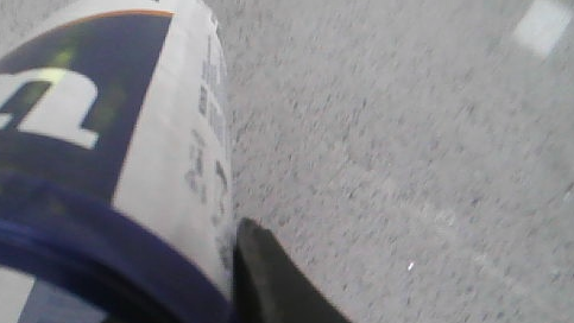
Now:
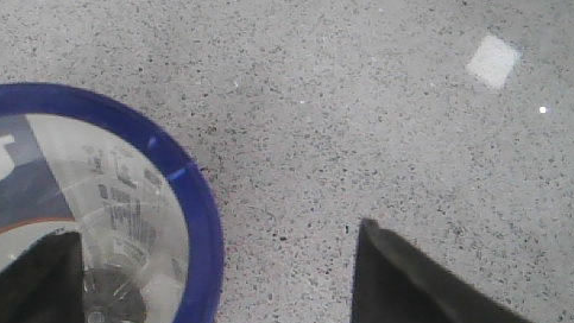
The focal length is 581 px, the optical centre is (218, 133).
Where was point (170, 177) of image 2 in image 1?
moved
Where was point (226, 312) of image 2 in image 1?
[248, 168]
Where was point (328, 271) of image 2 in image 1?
[344, 137]
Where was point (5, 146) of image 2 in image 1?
moved
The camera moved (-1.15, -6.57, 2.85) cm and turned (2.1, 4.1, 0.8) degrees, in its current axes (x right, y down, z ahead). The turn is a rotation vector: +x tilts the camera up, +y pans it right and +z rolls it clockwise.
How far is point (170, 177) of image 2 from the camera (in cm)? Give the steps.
Same point in image 1: it moved, so can't triangulate
Depth ≈ 13.0 cm
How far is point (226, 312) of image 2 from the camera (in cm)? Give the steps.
Same point in image 1: (248, 168)
Lens distortion: small
Without the rotation = (248, 168) rotated by (-2.1, -4.1, -0.8) degrees = (207, 189)
Disparity in y = 189 − 312 = -123 px
Pixels from centre = 189 − 133 = 56 px
Depth = (focal length × move down − pixels from centre × move ahead) / disparity = (581 × (-6.57) − 56 × 2.85) / (-123) = (-3817.17 − 159.6) / (-123) = -3976.77 / (-123) = 32.3 cm
